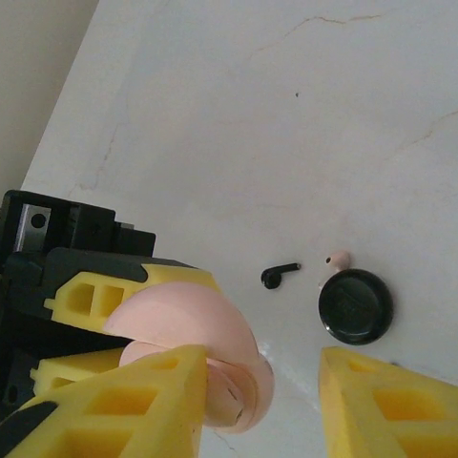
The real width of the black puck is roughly 0.048 m.
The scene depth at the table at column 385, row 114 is 0.269 m.
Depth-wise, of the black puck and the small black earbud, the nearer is the black puck.
